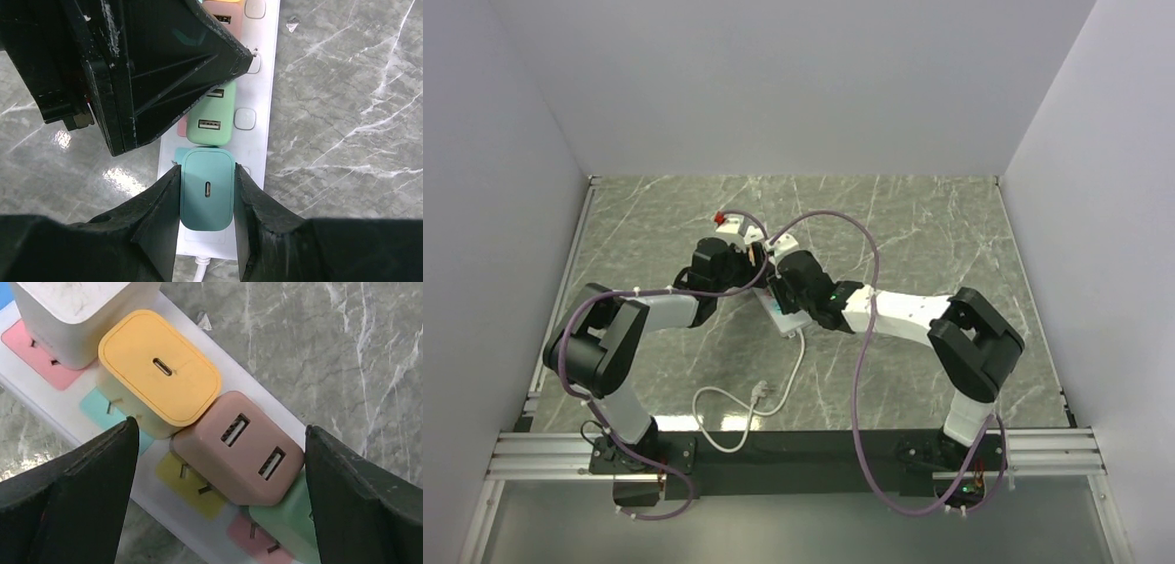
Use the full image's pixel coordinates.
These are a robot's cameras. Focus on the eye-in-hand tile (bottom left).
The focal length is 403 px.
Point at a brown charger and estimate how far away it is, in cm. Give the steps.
Pixel: (238, 459)
Endpoints: (202, 417), (287, 490)
Apparent size = √((287 - 202)² + (490 - 417)²) = 112 px
Physical size ≈ 4.0 cm
Distance from the camera = focal length · physical size / apparent size = 403 · 4.0 / 112 = 14.4 cm
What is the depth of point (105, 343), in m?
0.134
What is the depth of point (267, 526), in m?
0.158
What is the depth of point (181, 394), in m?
0.140
